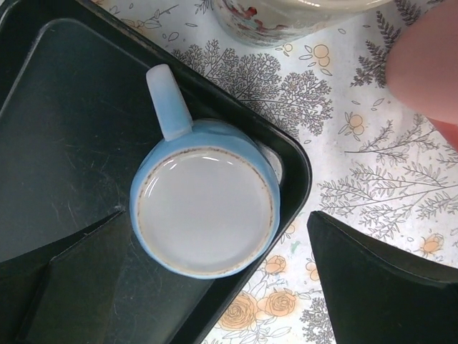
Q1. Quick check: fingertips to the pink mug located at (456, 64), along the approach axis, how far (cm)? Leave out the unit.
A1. 5.7

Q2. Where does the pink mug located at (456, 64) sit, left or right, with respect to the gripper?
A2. right

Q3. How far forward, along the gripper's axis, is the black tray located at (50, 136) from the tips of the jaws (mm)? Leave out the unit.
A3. 91

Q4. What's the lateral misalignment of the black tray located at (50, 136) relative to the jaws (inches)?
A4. left by 5.2

